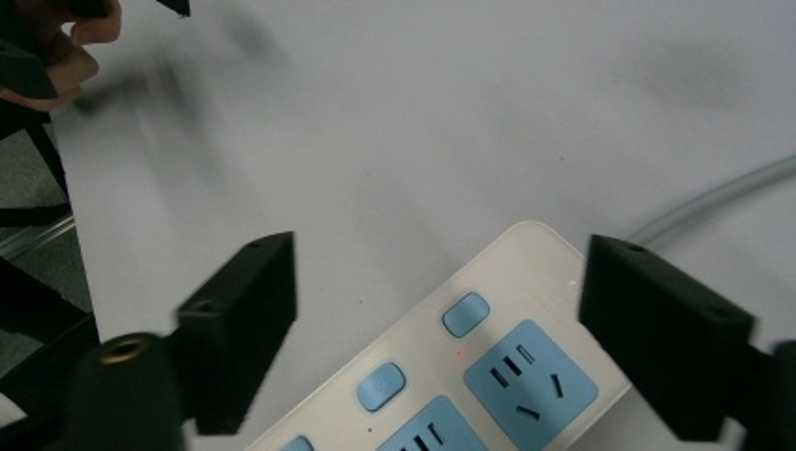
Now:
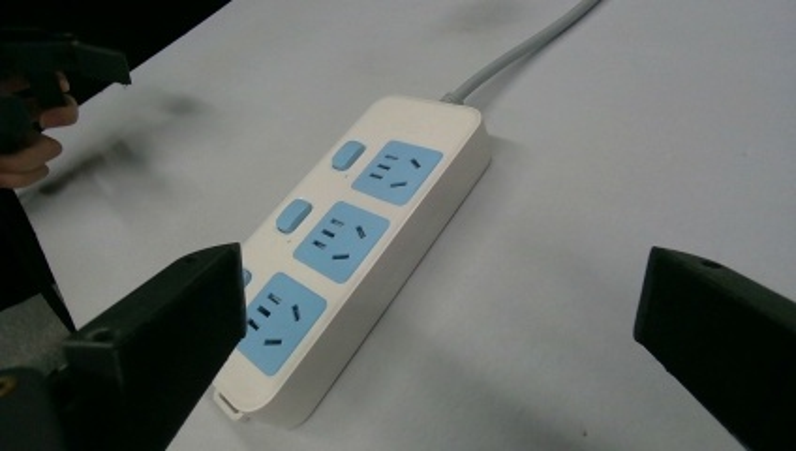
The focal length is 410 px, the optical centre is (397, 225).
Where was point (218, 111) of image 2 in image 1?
[294, 75]
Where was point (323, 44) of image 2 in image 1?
[447, 17]
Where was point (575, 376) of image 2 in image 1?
out of view
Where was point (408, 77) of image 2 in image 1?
[554, 145]
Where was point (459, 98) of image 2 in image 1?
hidden
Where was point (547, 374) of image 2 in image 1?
out of view
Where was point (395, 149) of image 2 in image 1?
[532, 340]
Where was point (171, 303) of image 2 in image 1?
on the gripper
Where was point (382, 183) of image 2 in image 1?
[505, 395]
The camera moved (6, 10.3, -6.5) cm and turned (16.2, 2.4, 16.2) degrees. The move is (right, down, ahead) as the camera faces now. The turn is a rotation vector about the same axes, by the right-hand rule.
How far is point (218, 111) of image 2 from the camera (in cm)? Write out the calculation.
Same point in image 1: (294, 75)
Lens distortion: small
Without the rotation = (294, 75) rotated by (-16.2, -2.4, -16.2) degrees = (261, 230)
Disparity in y = 230 - 111 = 119 px
Pixels from centre = 230 - 225 = 5 px
Depth = (focal length * move down - pixels from centre * move ahead) / disparity = (410 * 10.3 - 5 * (-6.5)) / 119 = (4223 - (-32.5)) / 119 = 4255.5 / 119 = 35.8 cm
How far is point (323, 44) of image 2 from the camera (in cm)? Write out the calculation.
Same point in image 1: (447, 17)
Lens distortion: small
Without the rotation = (447, 17) rotated by (-16.2, -2.4, -16.2) degrees = (387, 144)
Disparity in y = 144 - 44 = 100 px
Pixels from centre = 144 - 225 = -81 px
Depth = (focal length * move down - pixels from centre * move ahead) / disparity = (410 * 10.3 - (-81) * (-6.5)) / 100 = (4223 - 526.5) / 100 = 3696.5 / 100 = 37.0 cm
